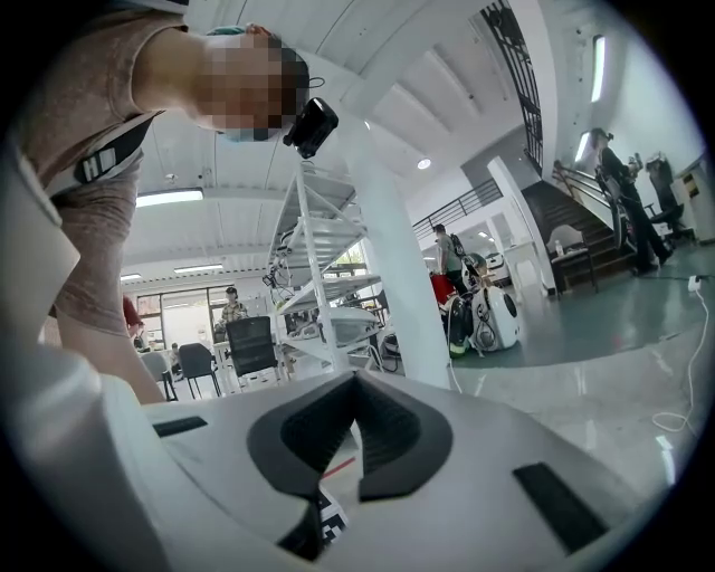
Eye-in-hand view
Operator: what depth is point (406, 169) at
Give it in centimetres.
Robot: 518.8cm
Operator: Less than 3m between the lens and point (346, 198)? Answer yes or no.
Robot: yes
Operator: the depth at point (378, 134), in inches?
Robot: 141.7in
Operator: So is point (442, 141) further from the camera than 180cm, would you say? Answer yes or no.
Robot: yes
